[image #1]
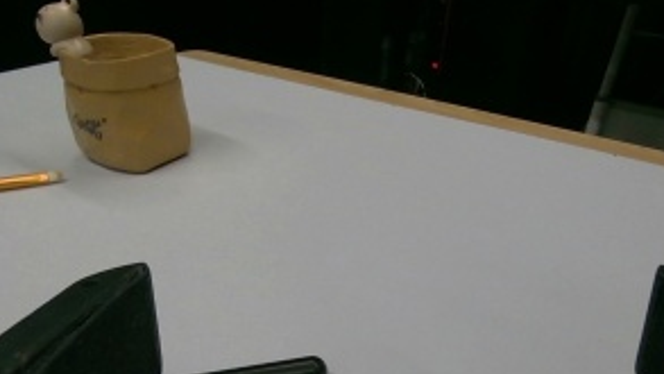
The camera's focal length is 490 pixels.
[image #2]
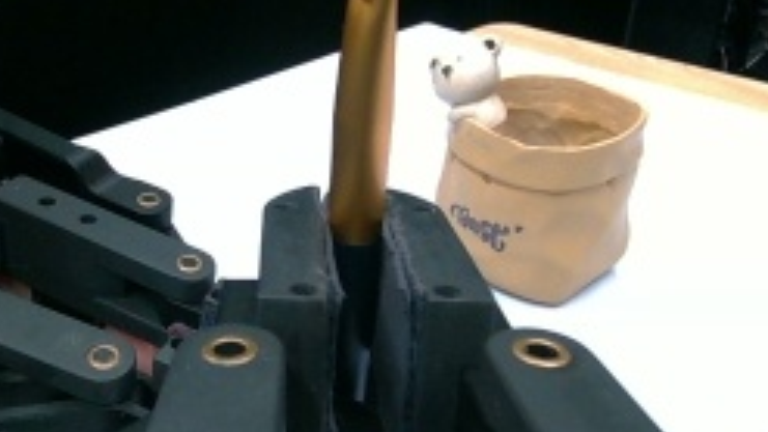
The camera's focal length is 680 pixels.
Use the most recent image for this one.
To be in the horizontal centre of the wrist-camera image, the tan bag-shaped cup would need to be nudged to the left.
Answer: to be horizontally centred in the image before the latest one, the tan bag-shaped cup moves right.
